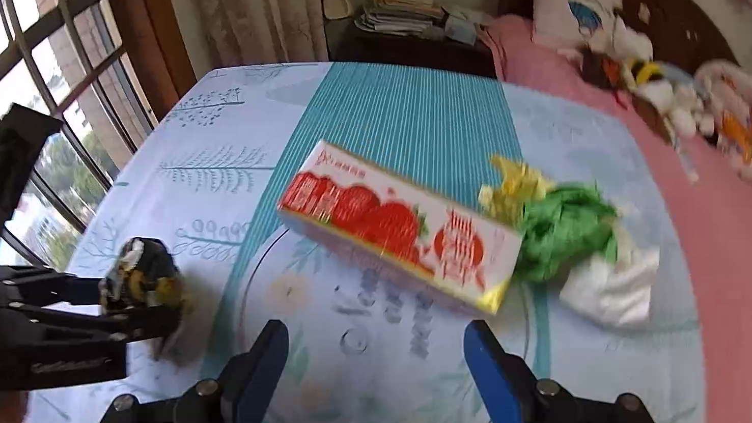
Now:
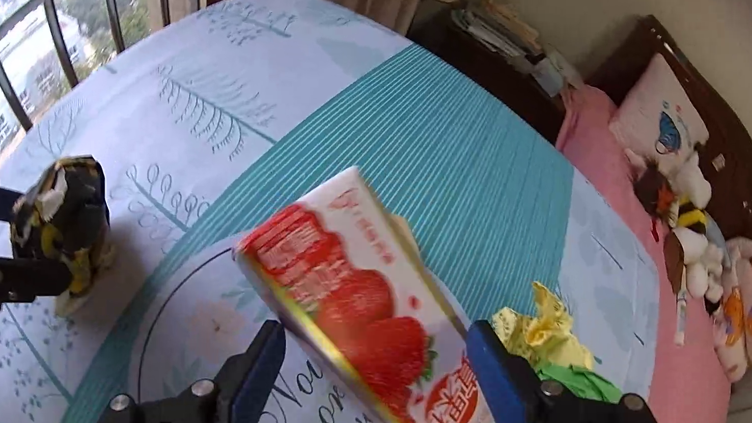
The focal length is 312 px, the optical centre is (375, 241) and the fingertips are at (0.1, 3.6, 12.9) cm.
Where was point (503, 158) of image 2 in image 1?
[439, 102]
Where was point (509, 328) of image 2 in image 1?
[489, 195]
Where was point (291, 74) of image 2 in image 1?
[260, 124]
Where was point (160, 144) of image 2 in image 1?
[193, 207]
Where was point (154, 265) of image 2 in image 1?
[227, 275]
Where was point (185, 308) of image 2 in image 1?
[261, 290]
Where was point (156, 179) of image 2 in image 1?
[202, 228]
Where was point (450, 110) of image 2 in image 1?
[383, 91]
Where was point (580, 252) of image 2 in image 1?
[536, 134]
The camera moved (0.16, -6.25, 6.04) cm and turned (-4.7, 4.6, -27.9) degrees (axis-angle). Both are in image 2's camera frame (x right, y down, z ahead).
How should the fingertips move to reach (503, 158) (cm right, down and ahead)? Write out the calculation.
Match in image 1: (439, 102)
Lens distortion: too large to triangulate
Estimated depth: about 26.2 cm
Right of the camera: about 11.7 cm
Down from the camera: about -7.6 cm
From the fingertips = (right, down, depth) - fingertips = (11.7, -7.6, 26.2) - (0.1, 3.6, 12.9) = (11.6, -11.2, 13.3) cm
Would the fingertips close on that exact spot? no
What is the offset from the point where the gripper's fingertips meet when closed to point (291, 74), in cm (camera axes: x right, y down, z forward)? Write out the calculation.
Match in image 1: (260, 124)
Lens distortion: significant, but it mostly cancels in the depth
With the camera's turn undone = (260, 124) rotated by (4.7, -4.6, 27.9) degrees = (306, 41)
Shift in y = 41 - 74 = -33 px
Pixels from centre = 41 - 241 = -200 px
Depth = (focal length * move down - pixels from centre * move ahead) / shift = (312 * (-6.25) - (-200) * 6.04) / (-33) = (-1950 - (-1208)) / (-33) = -742 / (-33) = 22.5 cm
Right of the camera: about -7.0 cm
Down from the camera: about -13.9 cm
From the fingertips = (right, down, depth) - fingertips = (-7.0, -13.9, 22.5) - (0.1, 3.6, 12.9) = (-7.1, -17.5, 9.6) cm
Would the fingertips close on that exact spot? no
